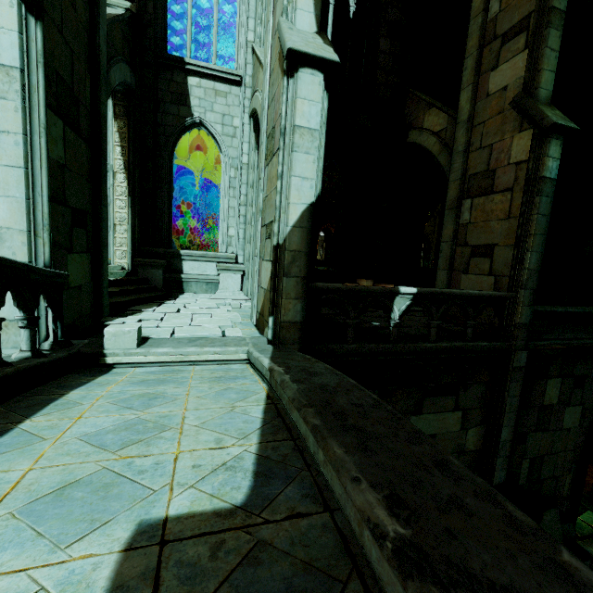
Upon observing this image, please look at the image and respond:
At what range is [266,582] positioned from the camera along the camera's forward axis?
1342 millimetres

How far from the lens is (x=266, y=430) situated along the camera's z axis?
2619 mm

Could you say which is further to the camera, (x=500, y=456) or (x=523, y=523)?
(x=500, y=456)

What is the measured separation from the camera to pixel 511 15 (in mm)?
7371

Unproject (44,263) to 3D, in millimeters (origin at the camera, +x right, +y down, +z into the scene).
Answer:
(-3762, -490, 4418)

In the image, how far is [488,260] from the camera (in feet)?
25.5

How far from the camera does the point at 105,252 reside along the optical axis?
655 centimetres

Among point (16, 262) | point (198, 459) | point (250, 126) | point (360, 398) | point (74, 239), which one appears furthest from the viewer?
point (250, 126)

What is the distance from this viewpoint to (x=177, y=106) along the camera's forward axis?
9820mm

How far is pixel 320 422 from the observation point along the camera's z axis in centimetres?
214

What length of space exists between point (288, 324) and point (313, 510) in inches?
150

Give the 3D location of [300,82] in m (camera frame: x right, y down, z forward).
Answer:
(0.07, -3.57, 4.93)

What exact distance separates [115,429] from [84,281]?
4499 mm

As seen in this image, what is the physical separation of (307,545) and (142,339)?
4.84 metres

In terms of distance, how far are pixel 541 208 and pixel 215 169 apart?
16.3 meters

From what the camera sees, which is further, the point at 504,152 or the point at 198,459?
the point at 504,152

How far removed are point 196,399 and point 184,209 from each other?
16783 mm

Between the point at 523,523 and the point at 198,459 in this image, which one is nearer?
the point at 523,523

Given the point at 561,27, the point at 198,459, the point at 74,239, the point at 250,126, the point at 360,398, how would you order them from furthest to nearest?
the point at 250,126 > the point at 561,27 > the point at 74,239 > the point at 360,398 > the point at 198,459

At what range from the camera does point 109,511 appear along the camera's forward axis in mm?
1660

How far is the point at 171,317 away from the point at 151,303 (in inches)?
80.1

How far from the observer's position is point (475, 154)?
8.25 m

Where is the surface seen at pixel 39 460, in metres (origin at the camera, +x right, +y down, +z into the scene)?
(-1.79, 1.14, 2.06)
